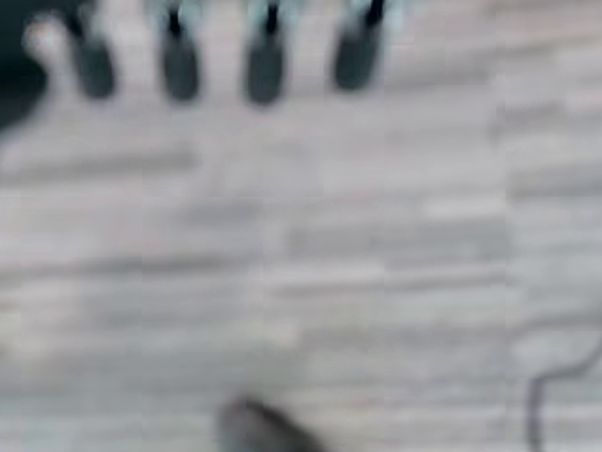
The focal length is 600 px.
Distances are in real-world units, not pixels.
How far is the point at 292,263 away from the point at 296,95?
182 mm

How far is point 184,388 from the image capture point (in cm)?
59.6

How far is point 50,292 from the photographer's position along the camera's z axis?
2.000 feet

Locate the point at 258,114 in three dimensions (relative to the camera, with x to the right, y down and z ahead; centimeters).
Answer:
(-4.6, -12.1, 63.8)

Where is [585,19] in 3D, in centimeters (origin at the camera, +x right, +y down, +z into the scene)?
(29.3, -21.5, 64.9)

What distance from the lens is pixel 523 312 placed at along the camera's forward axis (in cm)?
60.4

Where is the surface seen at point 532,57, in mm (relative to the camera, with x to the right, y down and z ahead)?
(238, -176, 644)

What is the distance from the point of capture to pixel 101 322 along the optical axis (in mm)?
605

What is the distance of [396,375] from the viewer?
0.597 metres

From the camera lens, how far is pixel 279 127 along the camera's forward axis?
635mm

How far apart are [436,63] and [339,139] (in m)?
0.130

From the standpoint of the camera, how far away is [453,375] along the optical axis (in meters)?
0.596

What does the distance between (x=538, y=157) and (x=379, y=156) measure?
155mm

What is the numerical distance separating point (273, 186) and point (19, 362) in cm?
32.1

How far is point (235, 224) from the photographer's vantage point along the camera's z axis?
0.620 meters

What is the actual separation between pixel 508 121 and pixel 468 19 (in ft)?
0.392

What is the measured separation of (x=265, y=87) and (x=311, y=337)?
0.464 m

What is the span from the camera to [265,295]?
608 millimetres
